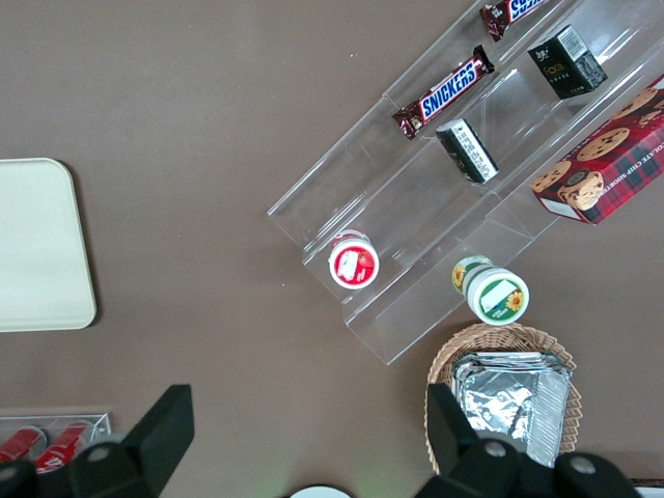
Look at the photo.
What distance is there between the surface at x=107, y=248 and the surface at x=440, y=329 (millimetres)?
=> About 519 millimetres apart.
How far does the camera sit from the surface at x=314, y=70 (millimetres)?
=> Its depth is about 552 millimetres.
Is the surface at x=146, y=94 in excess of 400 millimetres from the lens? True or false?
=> true
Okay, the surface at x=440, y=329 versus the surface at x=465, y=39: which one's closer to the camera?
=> The surface at x=465, y=39 is nearer.
